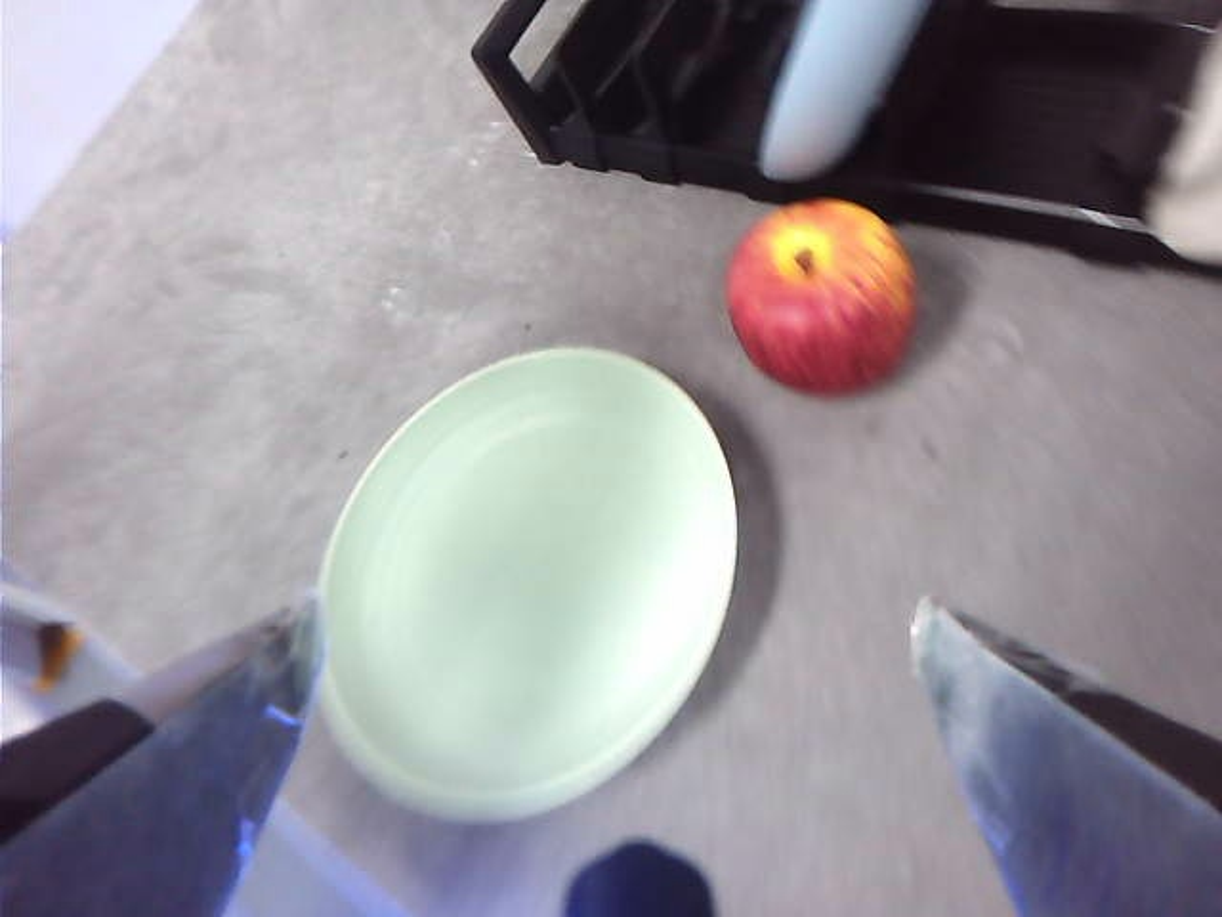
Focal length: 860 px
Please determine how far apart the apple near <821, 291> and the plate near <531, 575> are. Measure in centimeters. 17.7cm or so.
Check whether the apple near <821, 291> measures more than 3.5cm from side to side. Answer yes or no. yes
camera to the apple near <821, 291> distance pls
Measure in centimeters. It's about 31.4cm away.
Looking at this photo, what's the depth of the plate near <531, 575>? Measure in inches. Looks like 15.2in.
